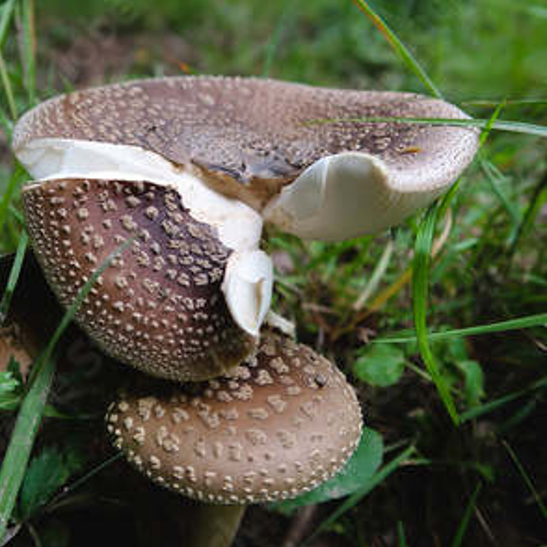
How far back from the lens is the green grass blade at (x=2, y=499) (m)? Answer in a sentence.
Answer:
The range from the camera to the green grass blade at (x=2, y=499) is 0.165 m.
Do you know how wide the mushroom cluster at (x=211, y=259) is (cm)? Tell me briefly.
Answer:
The mushroom cluster at (x=211, y=259) has a width of 10.2 cm.
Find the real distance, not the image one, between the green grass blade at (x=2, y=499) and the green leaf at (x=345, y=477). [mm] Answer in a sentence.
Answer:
distance from the green grass blade at (x=2, y=499) to the green leaf at (x=345, y=477) is roughly 88 mm
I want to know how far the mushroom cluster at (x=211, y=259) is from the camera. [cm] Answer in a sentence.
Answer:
The camera sees the mushroom cluster at (x=211, y=259) at a depth of 17.7 cm.
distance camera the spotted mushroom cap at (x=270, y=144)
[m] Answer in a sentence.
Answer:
In camera coordinates, the spotted mushroom cap at (x=270, y=144) has a depth of 0.206 m.
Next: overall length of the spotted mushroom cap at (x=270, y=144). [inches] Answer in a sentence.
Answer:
At its longest, the spotted mushroom cap at (x=270, y=144) measures roughly 4.7 in.
